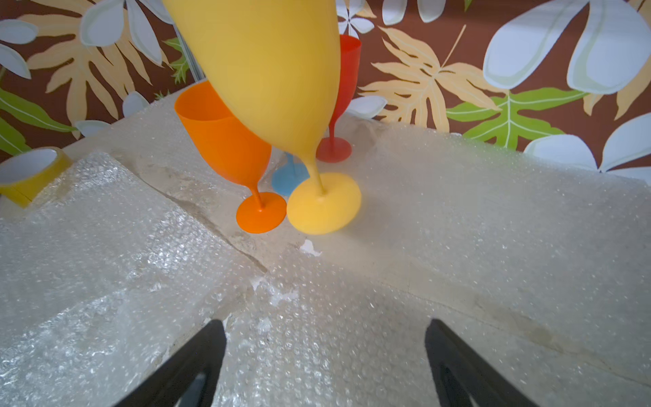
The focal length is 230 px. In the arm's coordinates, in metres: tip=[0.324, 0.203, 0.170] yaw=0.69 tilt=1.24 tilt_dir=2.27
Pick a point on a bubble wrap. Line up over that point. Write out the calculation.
Bubble wrap: at (116, 276)
Where the gripper would land: (329, 393)
Error right in the image ~ -0.263 m
Error up in the image ~ 0.106 m
Image right, in the arm's axes = (cos(yaw), sin(yaw)) = (cos(0.69), sin(0.69)) = (0.771, 0.637)
Image up, in the arm's axes = (-sin(yaw), cos(yaw)) = (-0.637, 0.771)
Move = error right * image right + error up * image up = -0.263 * (0.771, 0.637) + 0.106 * (-0.637, 0.771) = (-0.270, -0.086) m
Target = tip + move = (0.324, 0.203) + (-0.270, -0.086) = (0.054, 0.117) m
Length of the move = sqrt((-0.270)**2 + (-0.086)**2) = 0.283 m
Lined up to begin with (within 0.02 m)? 0.283 >= 0.02, so no
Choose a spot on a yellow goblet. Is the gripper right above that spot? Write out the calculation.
Yellow goblet: at (265, 47)
Where the gripper would land: (329, 393)
Error right in the image ~ -0.026 m
Error up in the image ~ 0.088 m
Image right, in the arm's axes = (cos(yaw), sin(yaw)) = (cos(0.69), sin(0.69)) = (0.771, 0.637)
Image up, in the arm's axes = (-sin(yaw), cos(yaw)) = (-0.637, 0.771)
Move = error right * image right + error up * image up = -0.026 * (0.771, 0.637) + 0.088 * (-0.637, 0.771) = (-0.076, 0.051) m
Target = tip + move = (0.324, 0.203) + (-0.076, 0.051) = (0.248, 0.254) m
Length of the move = sqrt((-0.076)**2 + 0.051**2) = 0.092 m
Lined up (within 0.02 m)? 0.092 >= 0.02, so no
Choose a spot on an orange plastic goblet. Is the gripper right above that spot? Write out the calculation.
Orange plastic goblet: at (231, 149)
Where the gripper would land: (329, 393)
Error right in the image ~ -0.088 m
Error up in the image ~ 0.151 m
Image right, in the arm's axes = (cos(yaw), sin(yaw)) = (cos(0.69), sin(0.69)) = (0.771, 0.637)
Image up, in the arm's axes = (-sin(yaw), cos(yaw)) = (-0.637, 0.771)
Move = error right * image right + error up * image up = -0.088 * (0.771, 0.637) + 0.151 * (-0.637, 0.771) = (-0.164, 0.060) m
Target = tip + move = (0.324, 0.203) + (-0.164, 0.060) = (0.160, 0.263) m
Length of the move = sqrt((-0.164)**2 + 0.060**2) = 0.175 m
Lined up (within 0.02 m)? 0.175 >= 0.02, so no
